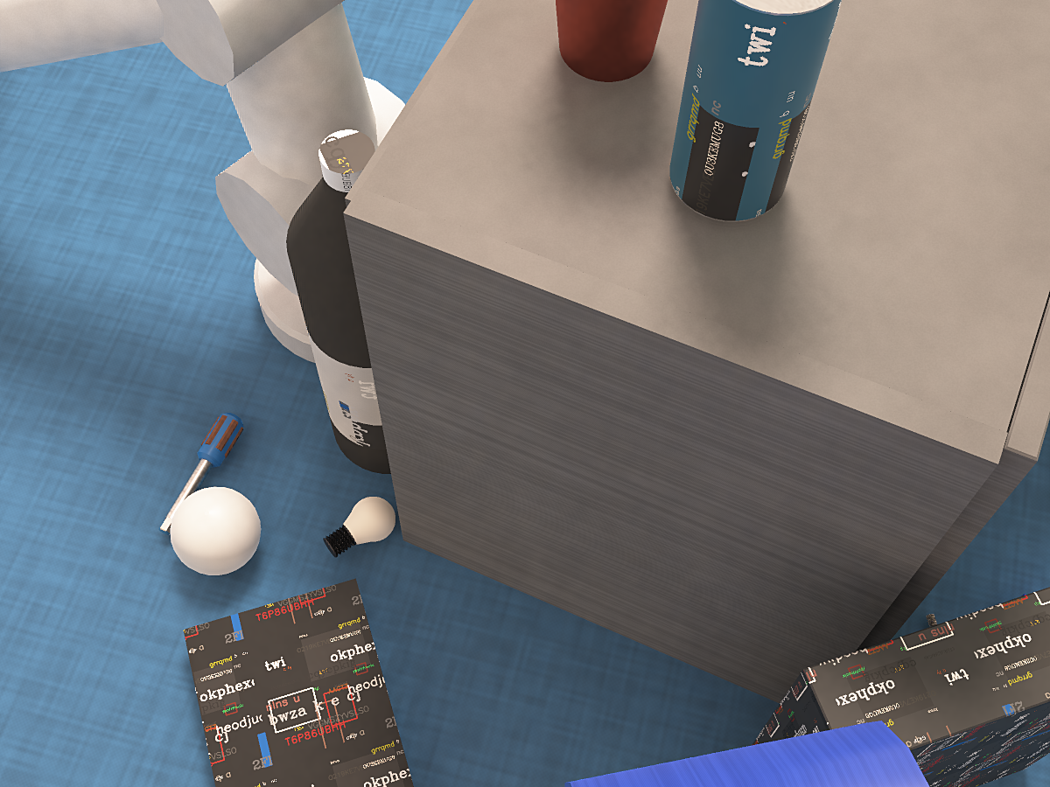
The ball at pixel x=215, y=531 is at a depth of 86.0 cm.
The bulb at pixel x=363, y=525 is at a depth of 89.6 cm.
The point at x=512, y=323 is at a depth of 60.0 cm.
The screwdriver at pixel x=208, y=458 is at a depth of 93.1 cm.
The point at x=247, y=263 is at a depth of 103.3 cm.
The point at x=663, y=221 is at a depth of 58.3 cm.
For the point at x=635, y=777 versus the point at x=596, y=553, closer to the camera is the point at x=635, y=777.
